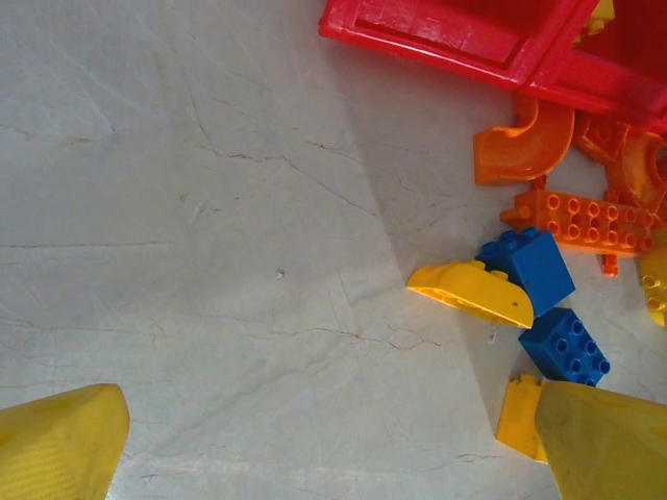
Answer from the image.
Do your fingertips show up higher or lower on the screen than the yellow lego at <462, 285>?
The fingertips are lower in the image.
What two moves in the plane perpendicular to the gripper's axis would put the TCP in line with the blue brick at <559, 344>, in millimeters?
The sideways and vertical offset from the gripper's axis to the blue brick at <559, 344> is 136 mm to the right and 82 mm down.
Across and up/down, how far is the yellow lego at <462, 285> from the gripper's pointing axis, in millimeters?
Move the gripper 68 mm to the right and 35 mm down.
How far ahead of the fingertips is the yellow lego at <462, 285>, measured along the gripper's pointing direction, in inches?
Still 4.4 in.
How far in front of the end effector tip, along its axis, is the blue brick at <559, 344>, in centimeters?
It's 12.3 cm.
